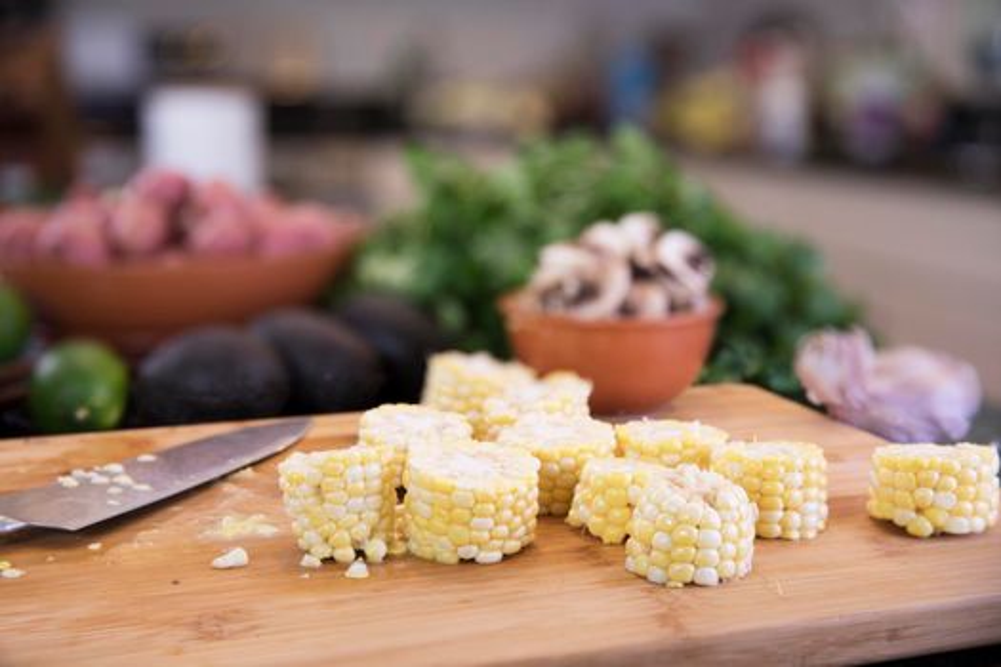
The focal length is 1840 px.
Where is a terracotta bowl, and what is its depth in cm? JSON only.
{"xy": [614, 353], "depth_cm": 94.7}
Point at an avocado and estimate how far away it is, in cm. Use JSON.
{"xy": [210, 380], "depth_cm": 95.3}
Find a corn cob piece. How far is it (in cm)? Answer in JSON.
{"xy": [469, 502], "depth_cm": 76.0}
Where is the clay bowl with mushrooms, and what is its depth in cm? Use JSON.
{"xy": [618, 313], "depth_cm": 95.7}
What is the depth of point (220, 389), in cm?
95.2
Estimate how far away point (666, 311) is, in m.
0.961
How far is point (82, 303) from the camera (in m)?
1.163
